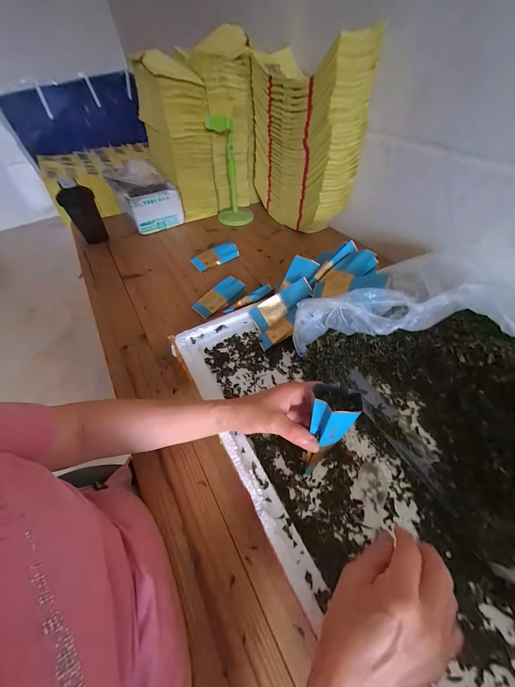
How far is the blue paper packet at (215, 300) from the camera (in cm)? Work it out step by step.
Edge pixels: (196, 313), (240, 281)
Actual size ≈ 12.7 cm
Size in pixels = √((240 - 196)² + (313 - 281)²) = 54 px
Focal length ≈ 250 px
Distance from the camera = focal length × actual size / size in pixels = 250 × 12.7 / 54 = 58.8 cm
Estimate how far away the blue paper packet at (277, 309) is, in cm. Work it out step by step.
Edge pixels: (254, 323), (310, 285)
Actual size ≈ 13.3 cm
Size in pixels = √((310 - 254)² + (323 - 285)²) = 68 px
Distance from the camera = focal length × actual size / size in pixels = 250 × 13.3 / 68 = 48.9 cm
